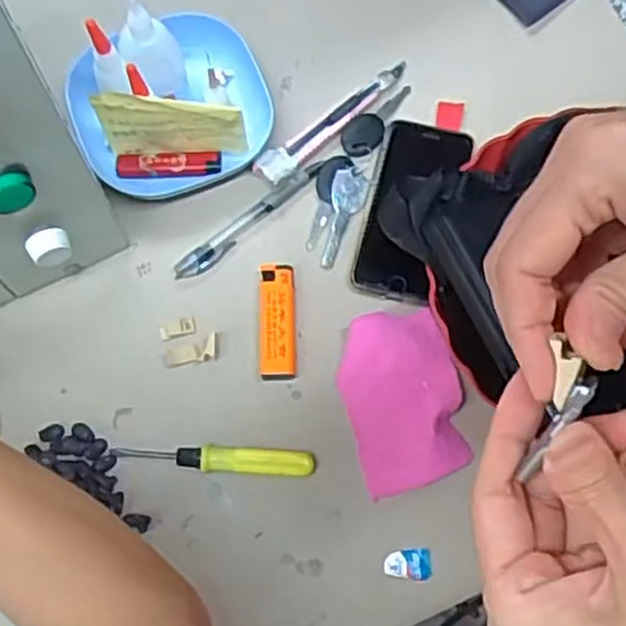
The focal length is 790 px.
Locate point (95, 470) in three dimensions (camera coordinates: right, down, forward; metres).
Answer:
(-0.145, 0.105, 0.525)

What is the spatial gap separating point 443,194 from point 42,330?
29.1cm

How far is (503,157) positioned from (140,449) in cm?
31.5

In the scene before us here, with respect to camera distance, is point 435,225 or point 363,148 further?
point 363,148

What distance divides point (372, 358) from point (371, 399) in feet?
0.092

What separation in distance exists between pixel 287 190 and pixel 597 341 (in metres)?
0.377

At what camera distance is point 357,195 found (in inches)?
23.13

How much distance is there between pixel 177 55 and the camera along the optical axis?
23.38 inches

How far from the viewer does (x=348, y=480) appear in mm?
524

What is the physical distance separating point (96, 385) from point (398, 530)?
0.746 ft

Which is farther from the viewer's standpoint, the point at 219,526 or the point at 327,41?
the point at 327,41

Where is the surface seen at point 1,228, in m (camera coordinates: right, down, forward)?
(-0.191, -0.051, 0.490)

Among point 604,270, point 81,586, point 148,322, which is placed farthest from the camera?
point 148,322

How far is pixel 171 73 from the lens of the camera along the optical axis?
610mm

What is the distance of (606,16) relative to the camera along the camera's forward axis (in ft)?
2.161

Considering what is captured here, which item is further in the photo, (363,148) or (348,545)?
(363,148)

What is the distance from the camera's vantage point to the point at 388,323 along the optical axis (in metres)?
0.549

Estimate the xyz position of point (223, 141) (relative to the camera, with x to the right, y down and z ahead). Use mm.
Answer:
(-65, -125, 585)

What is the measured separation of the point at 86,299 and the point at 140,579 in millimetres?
250

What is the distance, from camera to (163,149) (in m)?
0.596

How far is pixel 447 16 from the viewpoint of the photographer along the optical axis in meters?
0.656

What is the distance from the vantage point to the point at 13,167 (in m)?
0.433

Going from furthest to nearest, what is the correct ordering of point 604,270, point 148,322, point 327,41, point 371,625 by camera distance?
point 327,41
point 148,322
point 371,625
point 604,270
